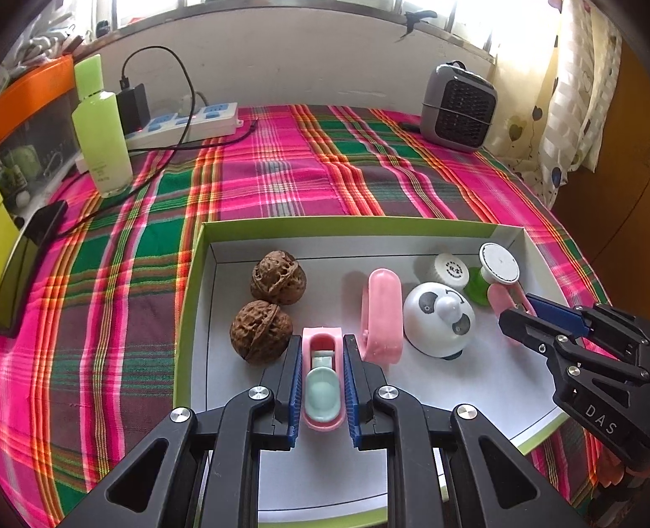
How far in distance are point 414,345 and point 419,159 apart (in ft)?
0.82

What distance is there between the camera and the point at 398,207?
215 millimetres

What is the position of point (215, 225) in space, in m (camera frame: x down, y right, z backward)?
(-0.022, -0.060, -0.133)

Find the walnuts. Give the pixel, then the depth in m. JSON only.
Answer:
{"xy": [276, 278], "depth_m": 0.124}

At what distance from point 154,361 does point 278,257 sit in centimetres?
9.1

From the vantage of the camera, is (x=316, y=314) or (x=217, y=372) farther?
(x=316, y=314)

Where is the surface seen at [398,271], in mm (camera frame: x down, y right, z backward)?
(5, 49, -166)

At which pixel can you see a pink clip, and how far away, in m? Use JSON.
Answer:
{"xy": [321, 386], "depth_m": 0.095}

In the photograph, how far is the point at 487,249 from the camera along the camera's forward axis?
5.71 inches

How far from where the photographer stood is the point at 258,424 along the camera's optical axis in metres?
0.06

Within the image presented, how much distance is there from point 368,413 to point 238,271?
115 mm

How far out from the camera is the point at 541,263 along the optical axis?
15.0cm

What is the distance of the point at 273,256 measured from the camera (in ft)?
0.42

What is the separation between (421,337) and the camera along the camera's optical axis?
12.8cm

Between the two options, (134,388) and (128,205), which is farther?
(128,205)

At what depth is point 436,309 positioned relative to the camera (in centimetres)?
12.8

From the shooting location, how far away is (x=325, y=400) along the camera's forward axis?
9.2cm

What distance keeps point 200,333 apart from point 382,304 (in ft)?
0.30

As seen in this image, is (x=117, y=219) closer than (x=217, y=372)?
No
